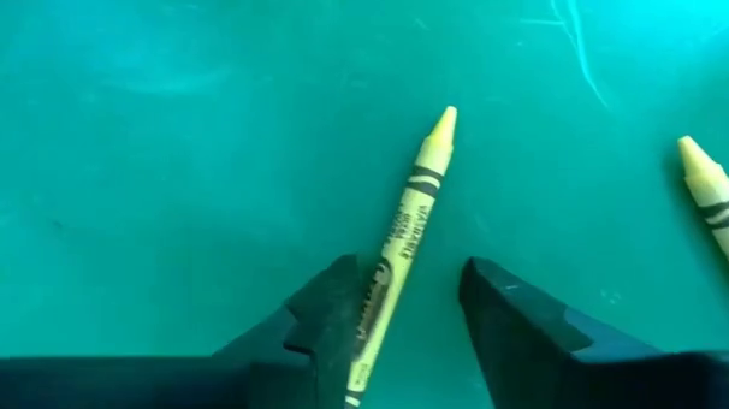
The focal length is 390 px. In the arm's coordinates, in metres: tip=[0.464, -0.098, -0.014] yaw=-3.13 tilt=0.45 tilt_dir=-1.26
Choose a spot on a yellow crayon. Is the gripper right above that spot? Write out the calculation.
Yellow crayon: at (409, 225)
Where the gripper would land: (419, 276)
Offset right in the image ≈ -0.002 m
Offset up in the image ≈ 0.014 m
Image right, in the arm's axes = (cos(yaw), sin(yaw)) = (cos(-3.13), sin(-3.13)) = (-1.000, -0.012)
Image up, in the arm's axes = (-sin(yaw), cos(yaw)) = (0.012, -1.000)
Move = offset right × image right + offset up × image up = -0.002 × (-1.000, -0.012) + 0.014 × (0.012, -1.000) = (0.002, -0.014) m
Target = tip + move = (0.464, -0.098) + (0.002, -0.014) = (0.466, -0.112) m
Length of the move = √(0.002² + (-0.014)²) = 0.014 m
Lined up (within 0.02 m)? 0.014 < 0.02, so yes
